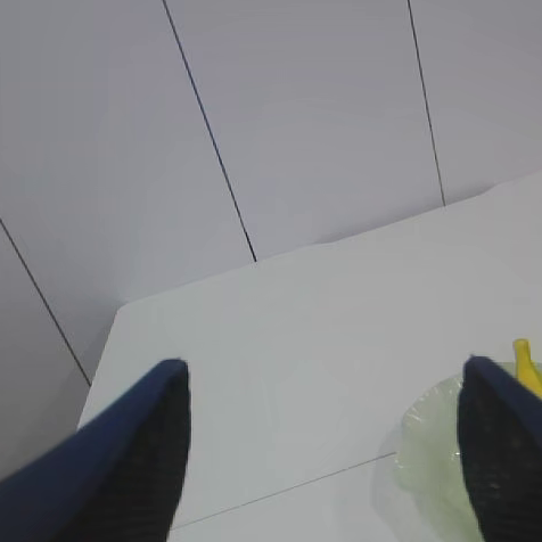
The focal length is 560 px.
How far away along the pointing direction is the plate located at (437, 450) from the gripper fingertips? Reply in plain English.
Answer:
Measured along the approach axis, the fingertips are short of the plate located at (437, 450) by 320 mm.
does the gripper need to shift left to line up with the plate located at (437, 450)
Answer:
No
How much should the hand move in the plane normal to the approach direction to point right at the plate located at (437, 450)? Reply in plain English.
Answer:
To center the plate located at (437, 450) on the tool axis, the gripper moves 112 mm to the right and 288 mm down.
